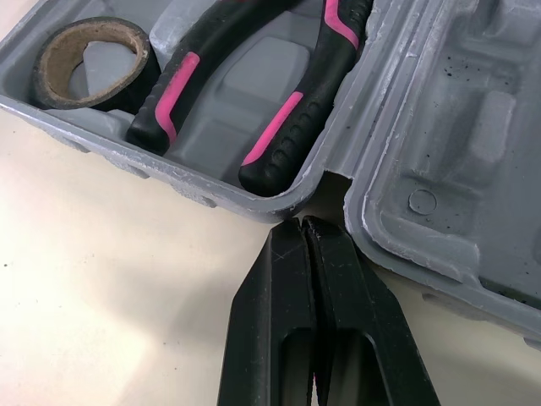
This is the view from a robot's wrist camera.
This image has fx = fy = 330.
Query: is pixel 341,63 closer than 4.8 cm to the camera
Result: no
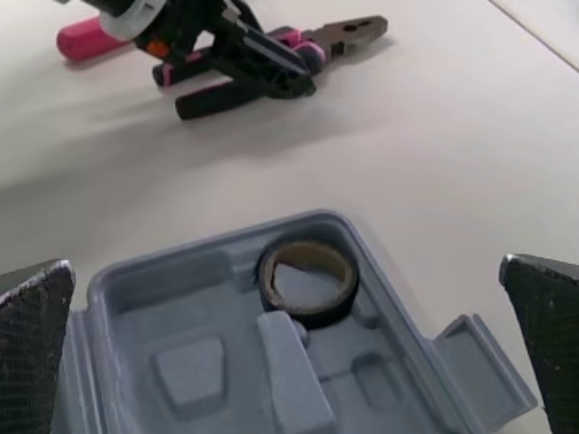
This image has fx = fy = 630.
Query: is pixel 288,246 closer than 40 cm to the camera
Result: yes
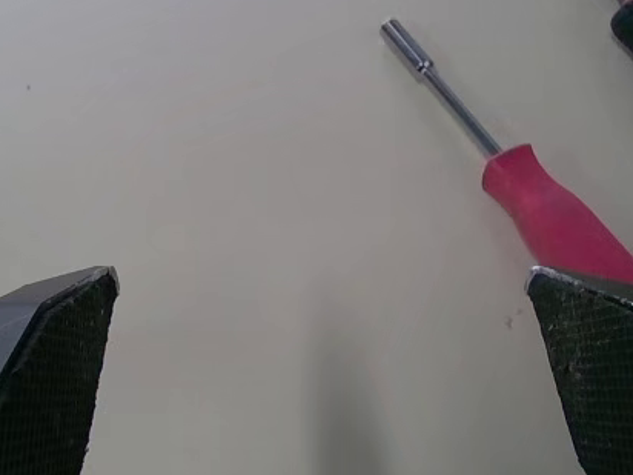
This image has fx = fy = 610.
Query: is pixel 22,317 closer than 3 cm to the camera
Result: no
